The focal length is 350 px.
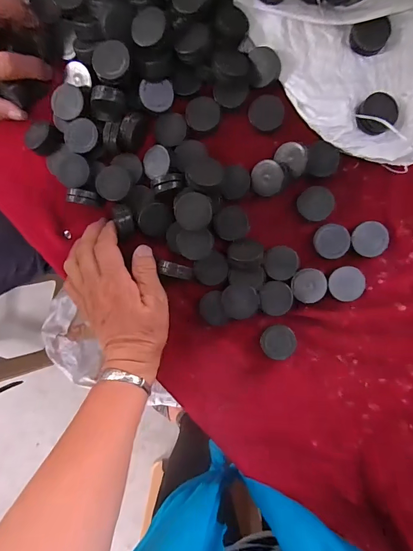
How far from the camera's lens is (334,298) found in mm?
332

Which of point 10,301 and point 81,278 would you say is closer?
point 81,278

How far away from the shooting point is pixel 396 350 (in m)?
0.334

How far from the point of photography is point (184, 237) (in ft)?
1.066

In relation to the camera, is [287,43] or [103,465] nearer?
[103,465]

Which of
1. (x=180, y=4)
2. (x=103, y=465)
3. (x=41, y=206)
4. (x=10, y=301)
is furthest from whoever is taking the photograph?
(x=10, y=301)

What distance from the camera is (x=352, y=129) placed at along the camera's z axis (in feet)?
1.043

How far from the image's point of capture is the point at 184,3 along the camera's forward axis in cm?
29.9

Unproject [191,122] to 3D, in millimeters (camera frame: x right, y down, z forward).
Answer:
(-14, -146, 333)

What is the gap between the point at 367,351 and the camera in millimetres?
337

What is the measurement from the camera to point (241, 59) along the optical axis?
0.316 metres

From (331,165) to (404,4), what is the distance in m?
0.140

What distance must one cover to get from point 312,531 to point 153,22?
43.5cm

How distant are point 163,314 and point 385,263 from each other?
216 millimetres

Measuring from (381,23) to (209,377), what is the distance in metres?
0.365

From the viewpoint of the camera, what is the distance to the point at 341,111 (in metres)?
0.318

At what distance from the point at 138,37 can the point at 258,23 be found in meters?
0.112

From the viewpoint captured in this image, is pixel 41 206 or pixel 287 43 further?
pixel 41 206

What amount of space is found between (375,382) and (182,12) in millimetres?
380

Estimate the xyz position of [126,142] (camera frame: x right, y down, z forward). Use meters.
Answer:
(-0.075, -0.125, 0.327)

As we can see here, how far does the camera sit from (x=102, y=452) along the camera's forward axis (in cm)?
26.0

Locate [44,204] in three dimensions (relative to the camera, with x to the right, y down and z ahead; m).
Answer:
(-0.169, -0.074, 0.364)

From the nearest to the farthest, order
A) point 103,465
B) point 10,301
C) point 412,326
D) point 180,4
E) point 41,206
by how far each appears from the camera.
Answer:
point 103,465 < point 180,4 < point 412,326 < point 41,206 < point 10,301
